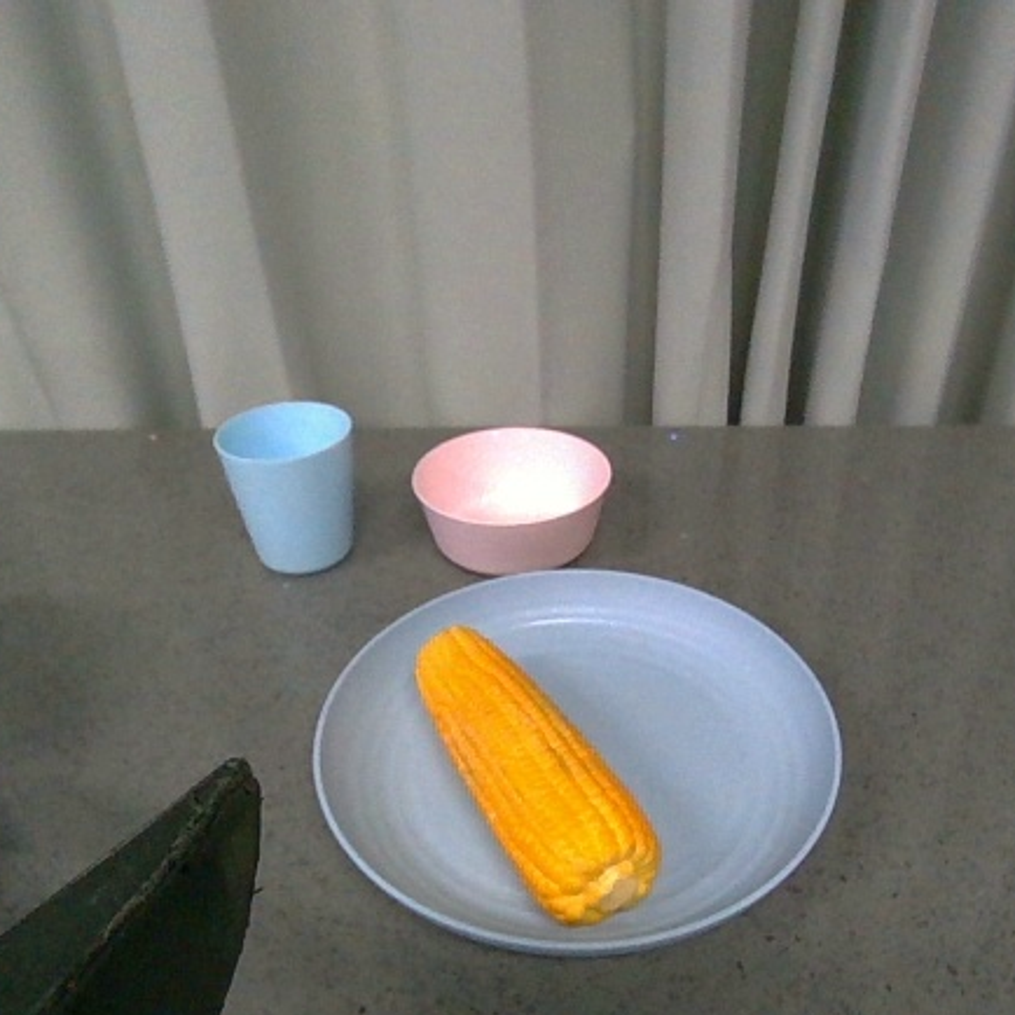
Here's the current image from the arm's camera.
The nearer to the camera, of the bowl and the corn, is the corn.
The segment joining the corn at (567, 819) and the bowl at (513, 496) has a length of 31.1 cm.
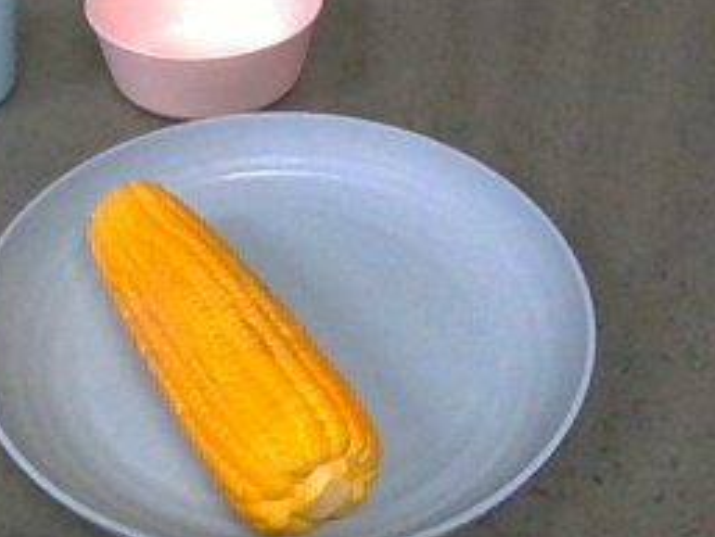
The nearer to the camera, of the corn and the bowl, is the corn.
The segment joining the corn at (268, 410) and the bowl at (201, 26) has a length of 31.1 cm.
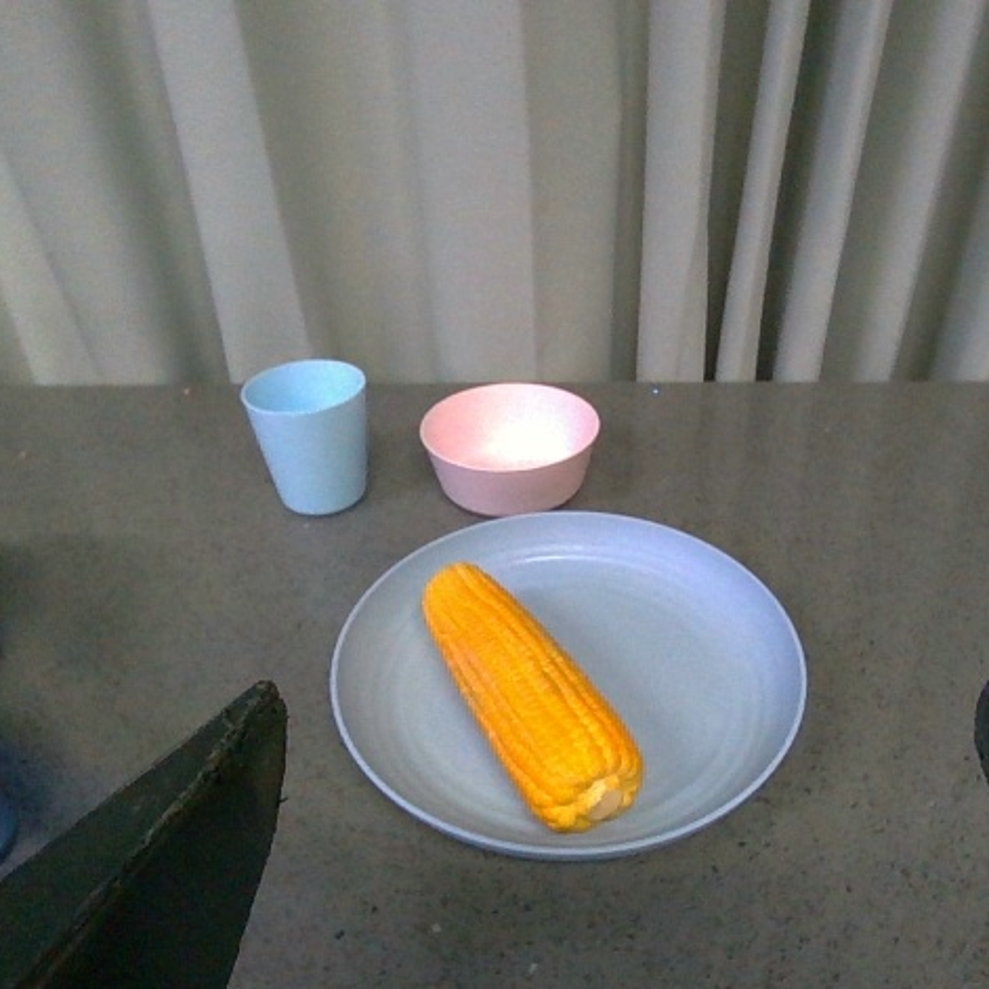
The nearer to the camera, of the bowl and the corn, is the corn.
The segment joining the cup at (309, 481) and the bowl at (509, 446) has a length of 14.8 cm.
